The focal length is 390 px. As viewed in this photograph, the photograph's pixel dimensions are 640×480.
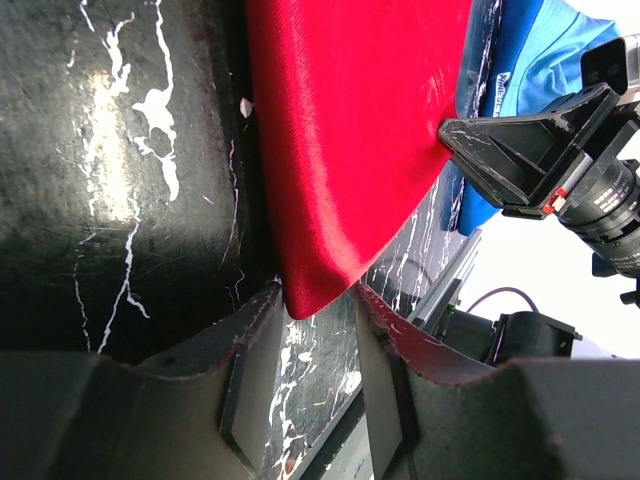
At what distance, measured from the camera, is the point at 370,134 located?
0.176 metres

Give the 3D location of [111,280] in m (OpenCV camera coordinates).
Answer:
(-0.049, 0.009, 0.090)

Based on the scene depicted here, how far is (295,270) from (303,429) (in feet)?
0.392

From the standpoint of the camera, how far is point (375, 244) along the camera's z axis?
0.618 feet

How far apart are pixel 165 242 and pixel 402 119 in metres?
0.150

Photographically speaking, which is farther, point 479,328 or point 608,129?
point 479,328

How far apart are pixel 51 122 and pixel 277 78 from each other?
0.189 ft

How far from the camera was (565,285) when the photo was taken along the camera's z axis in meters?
0.722

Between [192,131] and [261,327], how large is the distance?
0.180 feet

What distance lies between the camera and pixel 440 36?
226mm

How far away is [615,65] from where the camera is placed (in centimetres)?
28.3

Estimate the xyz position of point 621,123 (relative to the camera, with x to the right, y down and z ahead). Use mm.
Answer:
(202, -81, 259)

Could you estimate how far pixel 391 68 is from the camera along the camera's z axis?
0.181 m

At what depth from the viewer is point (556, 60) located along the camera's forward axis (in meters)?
0.447

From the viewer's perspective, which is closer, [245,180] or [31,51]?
[31,51]

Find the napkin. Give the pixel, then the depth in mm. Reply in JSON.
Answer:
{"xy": [350, 150], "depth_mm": 160}

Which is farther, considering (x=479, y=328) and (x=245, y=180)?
(x=479, y=328)

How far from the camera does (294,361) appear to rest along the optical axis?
0.185 metres
